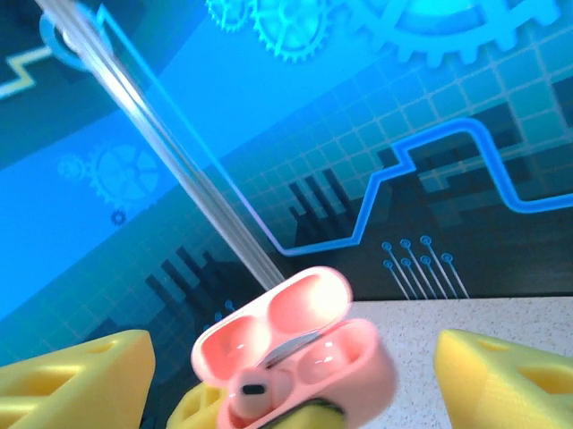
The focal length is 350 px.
required jaw opening for the coral earbud at (260, 389): 16 millimetres.
the coral earbud at (260, 389) measured length: 23 millimetres.
camera range to the coral earbud at (260, 389): 117 millimetres.
